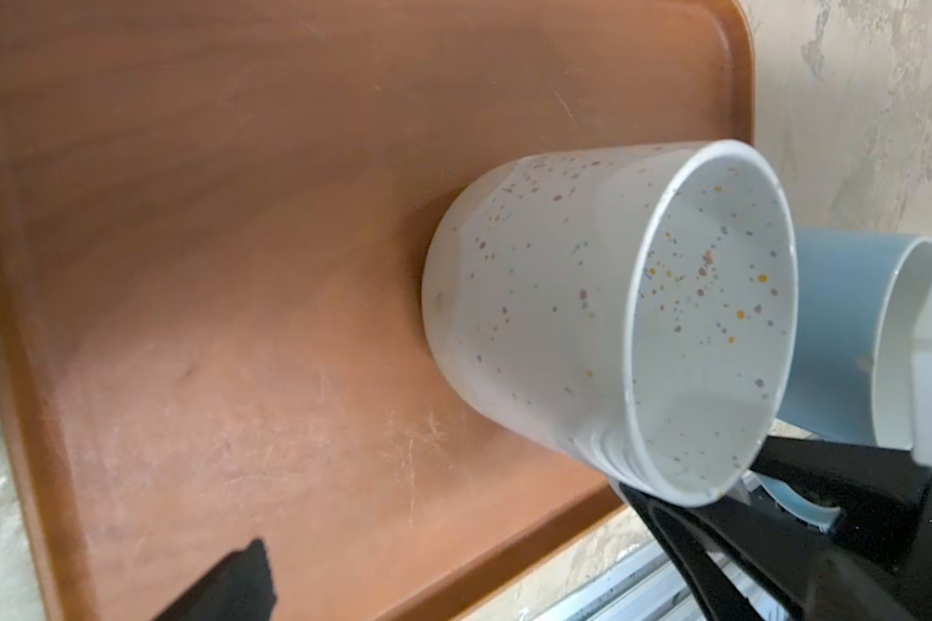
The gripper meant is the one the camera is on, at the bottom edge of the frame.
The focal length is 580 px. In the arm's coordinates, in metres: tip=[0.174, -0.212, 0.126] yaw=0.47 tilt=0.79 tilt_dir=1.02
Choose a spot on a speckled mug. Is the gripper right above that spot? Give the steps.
Speckled mug: pixel (612, 263)
Spot straight below the gripper: (290, 410)
Error right in the picture ≈ 0.045 m
Error up in the picture ≈ 0.046 m
Picture right, in the arm's axes = (cos(yaw), sin(yaw)) = (cos(0.47), sin(0.47)) = (0.892, 0.453)
Picture up, in the arm's axes = (-sin(yaw), cos(yaw)) = (-0.453, 0.892)
Move = error right × picture right + error up × picture up = 0.045 × (0.892, 0.453) + 0.046 × (-0.453, 0.892) = (0.019, 0.061) m
Target = tip + move = (0.174, -0.212) + (0.019, 0.061) = (0.193, -0.151) m
Distance to move = √(0.019² + 0.061²) = 0.064 m
Lined up (within 0.02 m)? 0.064 ≥ 0.02, so no
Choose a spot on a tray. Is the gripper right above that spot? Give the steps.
Tray: pixel (230, 83)
Spot straight below the gripper: (290, 410)
Error right in the picture ≈ -0.014 m
Error up in the picture ≈ 0.090 m
Picture right, in the arm's axes = (cos(yaw), sin(yaw)) = (cos(0.47), sin(0.47)) = (0.892, 0.453)
Picture up, in the arm's axes = (-sin(yaw), cos(yaw)) = (-0.453, 0.892)
Move = error right × picture right + error up × picture up = -0.014 × (0.892, 0.453) + 0.090 × (-0.453, 0.892) = (-0.053, 0.074) m
Target = tip + move = (0.174, -0.212) + (-0.053, 0.074) = (0.121, -0.138) m
Distance to move = √((-0.053)² + 0.074²) = 0.091 m
Lined up (within 0.02 m)? 0.091 ≥ 0.02, so no
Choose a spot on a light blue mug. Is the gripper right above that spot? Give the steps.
Light blue mug: pixel (868, 275)
Spot straight below the gripper: (290, 410)
Error right in the picture ≈ 0.175 m
Error up in the picture ≈ 0.033 m
Picture right, in the arm's axes = (cos(yaw), sin(yaw)) = (cos(0.47), sin(0.47)) = (0.892, 0.453)
Picture up, in the arm's axes = (-sin(yaw), cos(yaw)) = (-0.453, 0.892)
Move = error right × picture right + error up × picture up = 0.175 × (0.892, 0.453) + 0.033 × (-0.453, 0.892) = (0.141, 0.109) m
Target = tip + move = (0.174, -0.212) + (0.141, 0.109) = (0.315, -0.103) m
Distance to move = √(0.141² + 0.109²) = 0.178 m
Lined up (within 0.02 m)? 0.178 ≥ 0.02, so no
